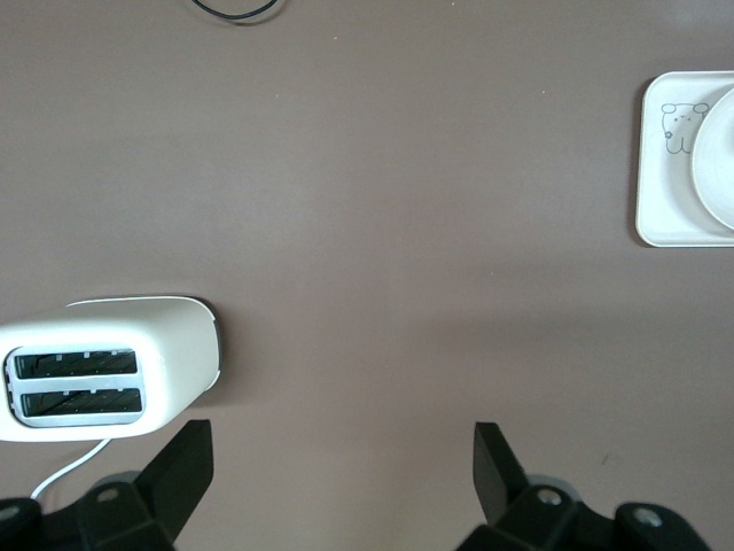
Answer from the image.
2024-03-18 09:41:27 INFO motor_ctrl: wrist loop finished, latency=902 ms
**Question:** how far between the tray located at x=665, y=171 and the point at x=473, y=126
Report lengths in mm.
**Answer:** 258 mm.

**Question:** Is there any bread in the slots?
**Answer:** No, the slots look empty.

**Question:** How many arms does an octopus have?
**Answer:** An octopus has eight arms.

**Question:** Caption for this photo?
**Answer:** Toaster and tray on a plain surface

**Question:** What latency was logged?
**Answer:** 902 ms

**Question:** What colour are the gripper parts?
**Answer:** The gripper parts are black.

